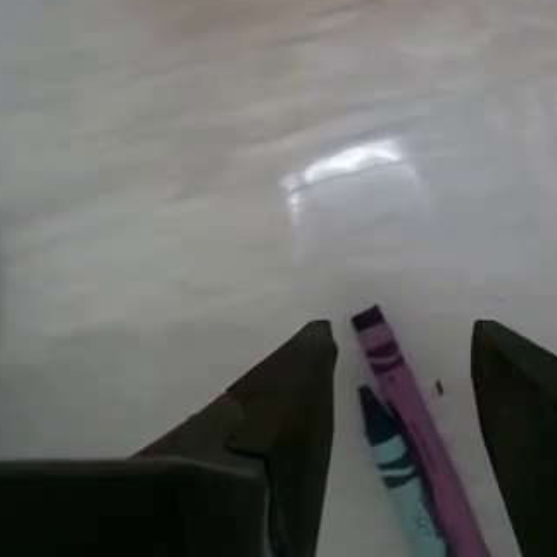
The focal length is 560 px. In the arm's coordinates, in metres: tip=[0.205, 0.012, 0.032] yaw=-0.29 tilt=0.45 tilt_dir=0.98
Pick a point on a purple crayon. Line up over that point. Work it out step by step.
Purple crayon: pixel (390, 368)
Going straight down, the gripper lands at: (379, 341)
Gap right in the image ≈ 0.003 m
Gap up in the image ≈ -0.006 m
Image right, in the arm's axes = (cos(yaw), sin(yaw)) = (cos(-0.29), sin(-0.29)) = (0.958, -0.286)
Image up, in the arm's axes = (-sin(yaw), cos(yaw)) = (0.286, 0.958)
Move = gap right × image right + gap up × image up = 0.003 × (0.958, -0.286) + (-0.006) × (0.286, 0.958) = (0.001, -0.007) m
Goal = tip + move = (0.205, 0.012) + (0.001, -0.007) = (0.206, 0.005) m
Length of the move = √(0.001² + (-0.007)²) = 0.007 m
Lined up before the move (within 0.02 m)? 0.007 < 0.02, so yes
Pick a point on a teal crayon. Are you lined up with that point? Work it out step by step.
Teal crayon: pixel (399, 469)
Going straight down, the gripper lands at: (379, 341)
Gap right in the image ≈ 0.005 m
Gap up in the image ≈ -0.030 m
Image right, in the arm's axes = (cos(yaw), sin(yaw)) = (cos(-0.29), sin(-0.29)) = (0.958, -0.286)
Image up, in the arm's axes = (-sin(yaw), cos(yaw)) = (0.286, 0.958)
Move = gap right × image right + gap up × image up = 0.005 × (0.958, -0.286) + (-0.030) × (0.286, 0.958) = (-0.004, -0.030) m
Goal = tip + move = (0.205, 0.012) + (-0.004, -0.030) = (0.201, -0.018) m
Length of the move = √((-0.004)² + (-0.030)²) = 0.030 m
Lined up (within 0.02 m)? 0.030 ≥ 0.02, so no
